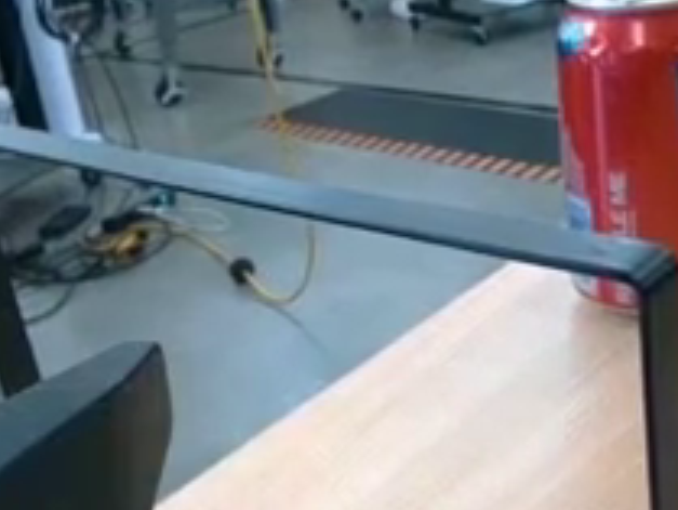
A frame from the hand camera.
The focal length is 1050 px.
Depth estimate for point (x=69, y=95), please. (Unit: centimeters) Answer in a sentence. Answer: Point (x=69, y=95) has a depth from the camera of 371 centimeters.
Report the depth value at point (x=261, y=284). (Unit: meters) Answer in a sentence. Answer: From the viewpoint of this photo, point (x=261, y=284) is 2.70 meters away.
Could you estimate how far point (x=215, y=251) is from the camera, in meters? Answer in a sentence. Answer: Point (x=215, y=251) appears at a camera distance of 2.96 meters.
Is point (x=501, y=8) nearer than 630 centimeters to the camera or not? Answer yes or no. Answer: yes
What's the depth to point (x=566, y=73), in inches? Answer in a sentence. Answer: The distance between the lens and point (x=566, y=73) is 15 inches.
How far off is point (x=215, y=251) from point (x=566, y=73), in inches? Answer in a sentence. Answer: The distance from point (x=566, y=73) to point (x=215, y=251) is 103 inches.
